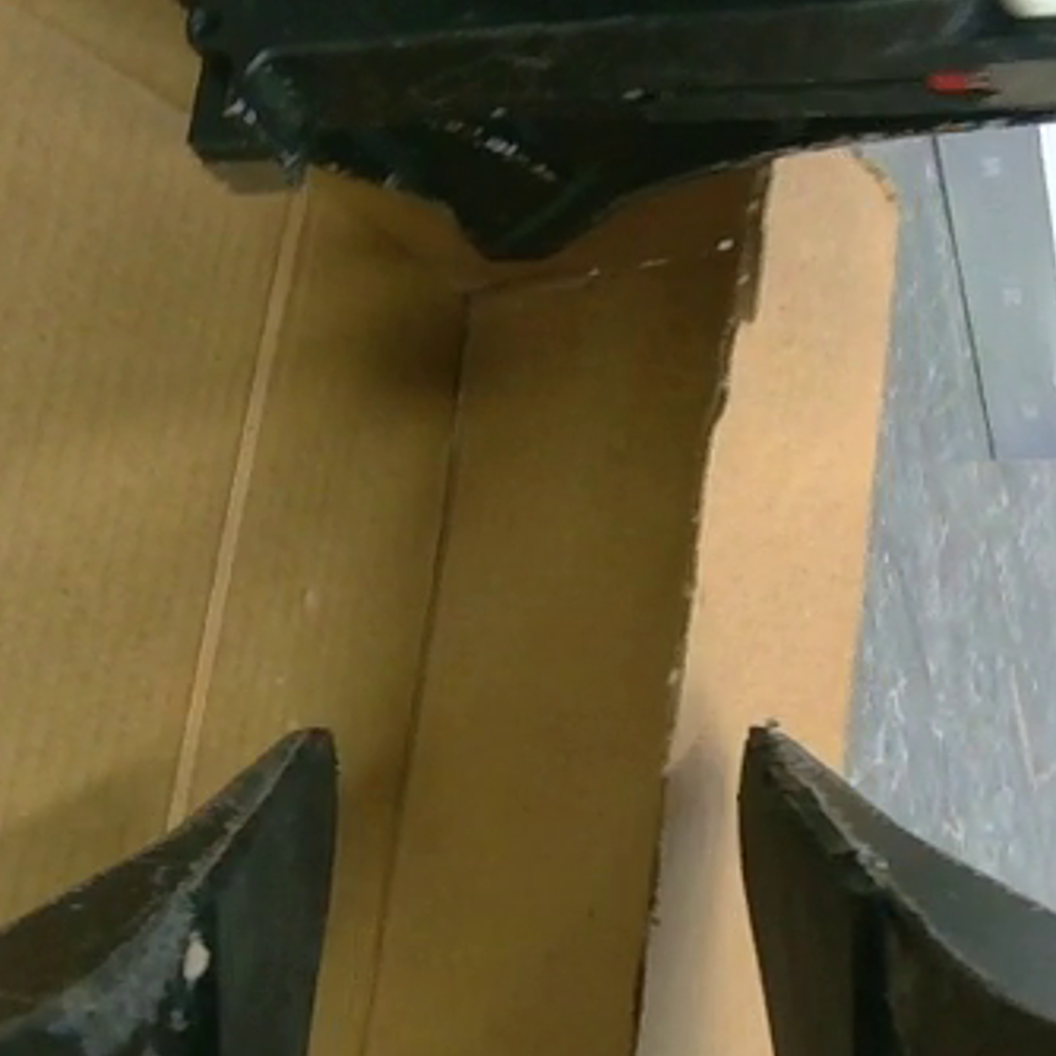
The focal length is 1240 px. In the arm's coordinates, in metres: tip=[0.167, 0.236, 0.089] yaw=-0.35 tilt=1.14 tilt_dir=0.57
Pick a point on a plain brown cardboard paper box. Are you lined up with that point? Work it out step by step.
Plain brown cardboard paper box: pixel (7, 472)
Going straight down, the gripper lands at: (149, 711)
Offset right in the picture: about -0.022 m
Offset up in the picture: about 0.038 m
Picture right, in the arm's axes = (cos(yaw), sin(yaw)) = (cos(-0.35), sin(-0.35)) = (0.939, -0.343)
Picture up, in the arm's axes = (-sin(yaw), cos(yaw)) = (0.343, 0.939)
Move = offset right * picture right + offset up * picture up = -0.022 * (0.939, -0.343) + 0.038 * (0.343, 0.939) = (-0.008, 0.043) m
New position = tip + move = (0.167, 0.236) + (-0.008, 0.043) = (0.159, 0.279) m
Length of the move = sqrt((-0.008)^2 + 0.043^2) = 0.044 m
Lined up (within 0.02 m)? 0.044 >= 0.02, so no
